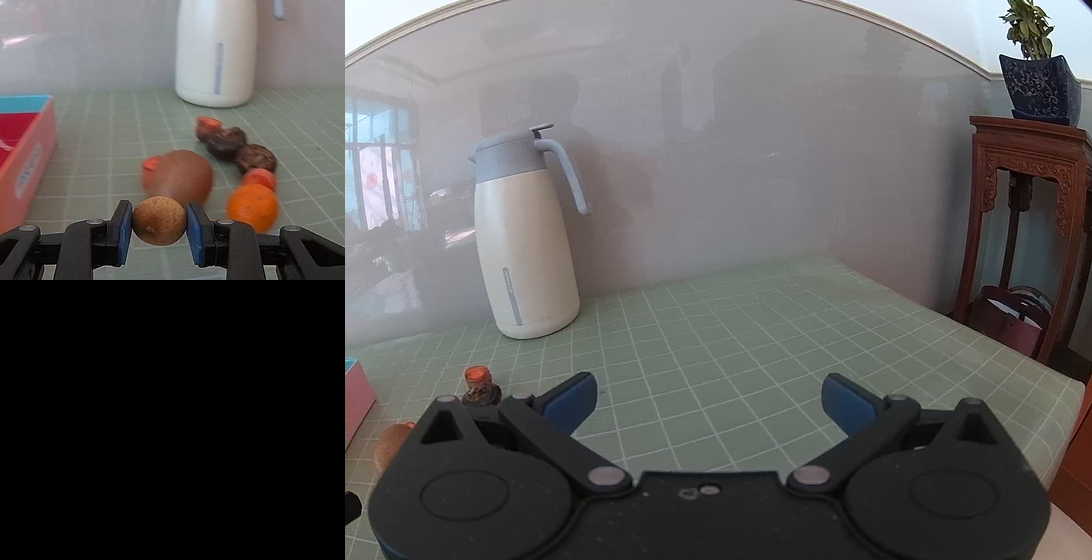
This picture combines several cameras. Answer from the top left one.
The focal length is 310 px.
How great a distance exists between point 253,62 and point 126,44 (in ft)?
0.735

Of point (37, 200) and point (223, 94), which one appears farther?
point (223, 94)

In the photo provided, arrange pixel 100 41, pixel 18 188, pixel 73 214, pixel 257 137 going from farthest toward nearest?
1. pixel 100 41
2. pixel 257 137
3. pixel 73 214
4. pixel 18 188

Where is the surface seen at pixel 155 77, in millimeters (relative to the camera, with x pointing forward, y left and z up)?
(556, 31, 115)

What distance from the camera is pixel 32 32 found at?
486 mm

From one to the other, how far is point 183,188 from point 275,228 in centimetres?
8.3

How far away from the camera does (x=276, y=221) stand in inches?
9.16

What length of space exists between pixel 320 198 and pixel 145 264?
17.3cm

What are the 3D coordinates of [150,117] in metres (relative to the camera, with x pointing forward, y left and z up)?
(0.423, 0.031, 0.031)

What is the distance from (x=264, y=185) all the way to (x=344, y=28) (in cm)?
52.6

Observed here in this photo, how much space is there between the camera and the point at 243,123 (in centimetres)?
40.9

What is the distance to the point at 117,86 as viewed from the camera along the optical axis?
55.3 cm

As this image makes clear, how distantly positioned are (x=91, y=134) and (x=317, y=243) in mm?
322

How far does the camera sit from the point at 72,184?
27.2 cm

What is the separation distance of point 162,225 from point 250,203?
9.9 cm

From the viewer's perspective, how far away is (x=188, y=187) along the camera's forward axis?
0.712 feet

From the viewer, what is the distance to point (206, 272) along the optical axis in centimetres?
18.7

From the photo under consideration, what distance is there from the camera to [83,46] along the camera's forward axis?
51.3 cm

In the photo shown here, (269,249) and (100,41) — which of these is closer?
(269,249)

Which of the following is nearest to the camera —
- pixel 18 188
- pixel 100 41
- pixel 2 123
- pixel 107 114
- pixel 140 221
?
pixel 140 221

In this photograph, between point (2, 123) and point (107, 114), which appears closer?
point (2, 123)

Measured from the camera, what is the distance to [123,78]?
54.8cm

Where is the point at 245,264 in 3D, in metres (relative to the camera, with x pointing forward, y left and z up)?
(0.076, -0.020, -0.034)
